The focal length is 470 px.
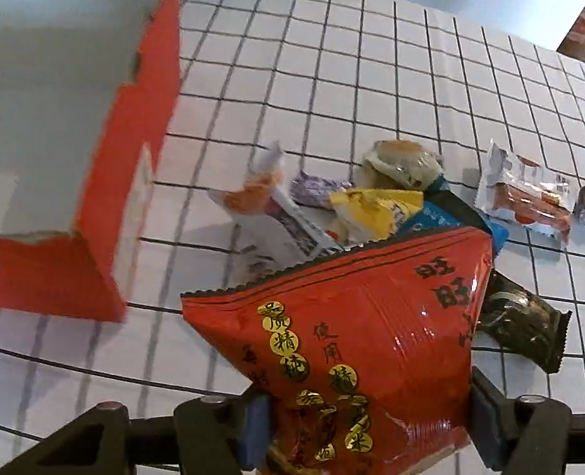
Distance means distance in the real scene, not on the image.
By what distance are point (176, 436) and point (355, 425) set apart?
0.04m

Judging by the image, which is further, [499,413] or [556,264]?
[556,264]

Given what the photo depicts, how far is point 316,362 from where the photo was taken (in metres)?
0.11

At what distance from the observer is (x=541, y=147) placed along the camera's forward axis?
0.40 meters

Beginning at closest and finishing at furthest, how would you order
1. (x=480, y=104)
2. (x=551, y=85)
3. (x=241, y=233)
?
1. (x=241, y=233)
2. (x=480, y=104)
3. (x=551, y=85)

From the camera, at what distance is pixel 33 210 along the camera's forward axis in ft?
0.96

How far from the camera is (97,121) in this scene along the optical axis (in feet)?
1.11

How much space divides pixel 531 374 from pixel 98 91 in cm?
39.0

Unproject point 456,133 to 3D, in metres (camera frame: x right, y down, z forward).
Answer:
(0.140, -0.093, 0.388)

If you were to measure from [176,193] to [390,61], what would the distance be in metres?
0.24

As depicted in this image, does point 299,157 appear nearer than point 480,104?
Yes

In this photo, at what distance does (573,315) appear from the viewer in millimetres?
306

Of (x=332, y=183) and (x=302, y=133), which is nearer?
(x=332, y=183)

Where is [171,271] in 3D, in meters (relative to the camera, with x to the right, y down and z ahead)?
(-0.075, 0.020, 0.287)

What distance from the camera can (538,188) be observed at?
0.33 m

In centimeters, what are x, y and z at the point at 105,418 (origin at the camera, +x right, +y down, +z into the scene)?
(-3.9, 3.5, 8.5)

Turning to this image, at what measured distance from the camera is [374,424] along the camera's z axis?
0.357 feet

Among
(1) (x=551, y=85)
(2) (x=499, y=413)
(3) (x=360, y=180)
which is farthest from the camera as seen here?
(1) (x=551, y=85)

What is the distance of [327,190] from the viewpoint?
0.32 m

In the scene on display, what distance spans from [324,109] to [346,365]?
302 mm

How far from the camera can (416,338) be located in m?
0.11

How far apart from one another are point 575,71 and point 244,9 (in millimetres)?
402

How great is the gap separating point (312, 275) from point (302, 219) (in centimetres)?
13.4
